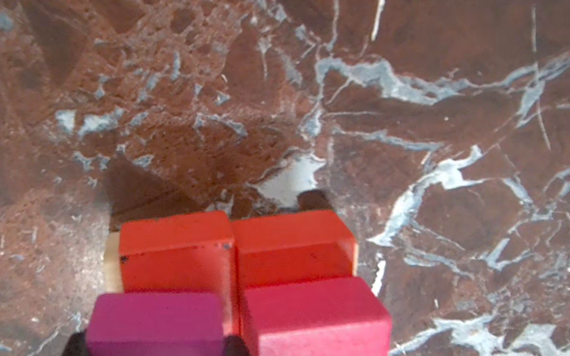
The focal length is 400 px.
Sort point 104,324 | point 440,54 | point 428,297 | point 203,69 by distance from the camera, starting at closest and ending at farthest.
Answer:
point 104,324 < point 203,69 < point 440,54 < point 428,297

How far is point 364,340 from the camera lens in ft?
0.33

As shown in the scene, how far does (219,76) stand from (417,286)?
0.331 ft

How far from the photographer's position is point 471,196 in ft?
0.51

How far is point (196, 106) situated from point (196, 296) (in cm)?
5.0

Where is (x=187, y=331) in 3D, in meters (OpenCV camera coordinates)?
(-0.021, 0.030, 0.084)

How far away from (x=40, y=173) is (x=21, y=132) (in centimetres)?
1.3

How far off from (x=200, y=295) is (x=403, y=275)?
8.7 cm

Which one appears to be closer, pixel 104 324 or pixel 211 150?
pixel 104 324

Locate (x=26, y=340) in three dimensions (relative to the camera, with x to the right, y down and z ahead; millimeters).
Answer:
(-89, 54, 126)

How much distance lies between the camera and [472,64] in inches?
5.36

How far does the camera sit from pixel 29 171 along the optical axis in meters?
0.10

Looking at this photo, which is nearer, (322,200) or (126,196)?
(126,196)

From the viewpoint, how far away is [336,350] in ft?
0.33

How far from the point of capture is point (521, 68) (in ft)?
0.47

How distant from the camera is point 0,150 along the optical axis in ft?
0.33

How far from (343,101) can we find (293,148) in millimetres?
20

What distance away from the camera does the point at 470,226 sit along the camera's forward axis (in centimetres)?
15.9

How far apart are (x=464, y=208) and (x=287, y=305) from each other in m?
0.08

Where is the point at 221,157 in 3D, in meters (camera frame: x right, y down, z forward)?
(-0.020, -0.006, 0.123)

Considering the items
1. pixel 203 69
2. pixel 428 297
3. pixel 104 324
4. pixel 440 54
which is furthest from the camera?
pixel 428 297

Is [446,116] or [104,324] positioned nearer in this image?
[104,324]

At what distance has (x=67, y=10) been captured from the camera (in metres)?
0.09
